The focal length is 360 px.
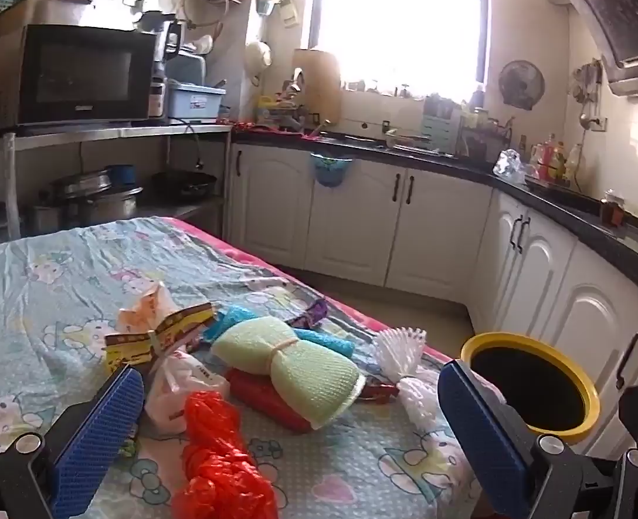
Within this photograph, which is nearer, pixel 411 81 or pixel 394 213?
pixel 394 213

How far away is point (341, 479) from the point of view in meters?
0.252

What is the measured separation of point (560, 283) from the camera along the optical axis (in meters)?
0.783

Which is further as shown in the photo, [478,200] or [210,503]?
[478,200]

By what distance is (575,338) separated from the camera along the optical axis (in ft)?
2.122

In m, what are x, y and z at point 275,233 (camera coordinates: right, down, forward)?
(-0.218, -0.131, 1.799)

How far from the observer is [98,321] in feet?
1.271

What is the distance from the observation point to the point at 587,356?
0.580m

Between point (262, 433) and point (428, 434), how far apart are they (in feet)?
0.521

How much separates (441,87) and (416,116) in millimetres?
266

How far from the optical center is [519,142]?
1.791 m

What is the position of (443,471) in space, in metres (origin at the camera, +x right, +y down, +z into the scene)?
(0.113, 0.183, 0.264)

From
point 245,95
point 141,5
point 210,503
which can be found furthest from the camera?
point 245,95

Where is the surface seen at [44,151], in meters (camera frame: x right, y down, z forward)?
(-0.985, -0.409, 0.993)

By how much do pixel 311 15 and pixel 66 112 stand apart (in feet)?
6.068

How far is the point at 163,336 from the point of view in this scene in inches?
11.83

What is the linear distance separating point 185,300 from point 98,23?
1.341 metres

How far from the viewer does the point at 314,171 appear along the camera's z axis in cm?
164.9

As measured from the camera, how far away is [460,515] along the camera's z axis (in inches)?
9.07

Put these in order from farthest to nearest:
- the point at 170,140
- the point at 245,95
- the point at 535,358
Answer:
the point at 245,95 > the point at 170,140 > the point at 535,358

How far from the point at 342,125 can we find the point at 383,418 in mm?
2016

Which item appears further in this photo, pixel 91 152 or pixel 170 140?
pixel 170 140

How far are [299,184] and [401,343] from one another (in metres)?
1.369
